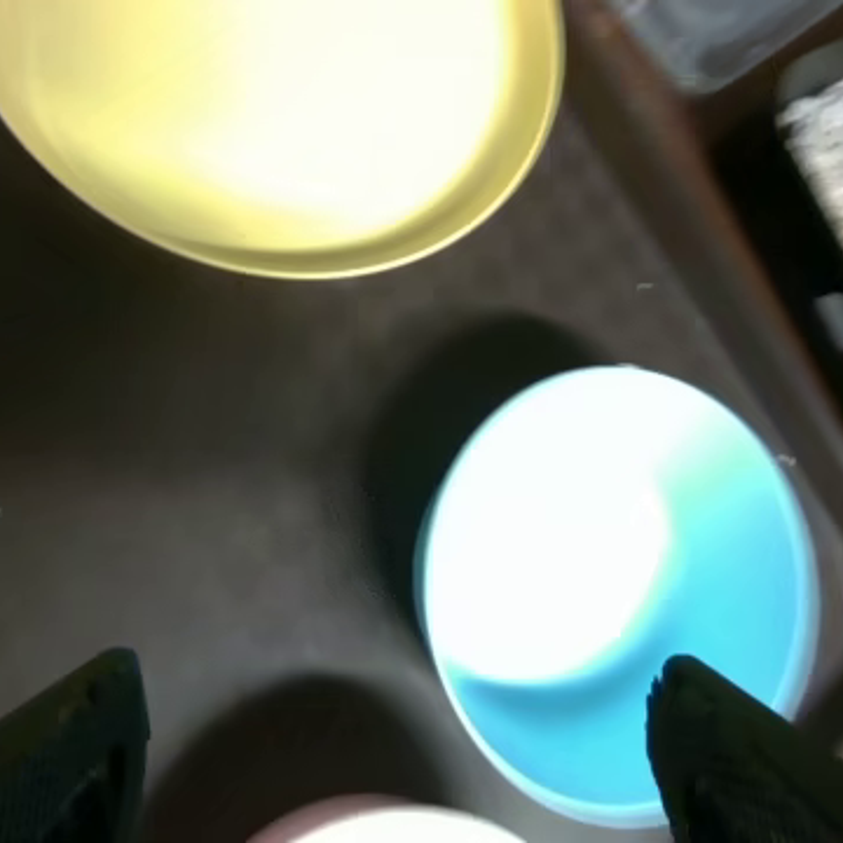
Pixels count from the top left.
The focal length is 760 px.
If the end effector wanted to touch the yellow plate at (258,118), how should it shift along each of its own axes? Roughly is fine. 2 in left, then 2 in up, then 7 in forward
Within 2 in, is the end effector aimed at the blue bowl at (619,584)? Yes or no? no
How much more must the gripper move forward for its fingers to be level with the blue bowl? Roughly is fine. roughly 5 in
